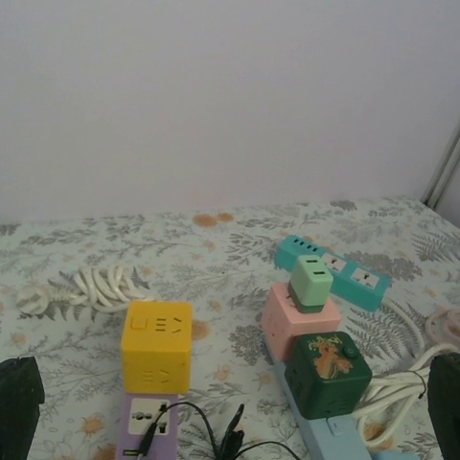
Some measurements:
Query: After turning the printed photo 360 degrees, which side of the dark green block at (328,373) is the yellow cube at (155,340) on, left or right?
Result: Left.
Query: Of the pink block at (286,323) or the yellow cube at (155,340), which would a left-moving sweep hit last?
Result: The yellow cube.
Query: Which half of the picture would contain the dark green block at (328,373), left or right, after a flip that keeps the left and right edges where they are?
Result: Right.
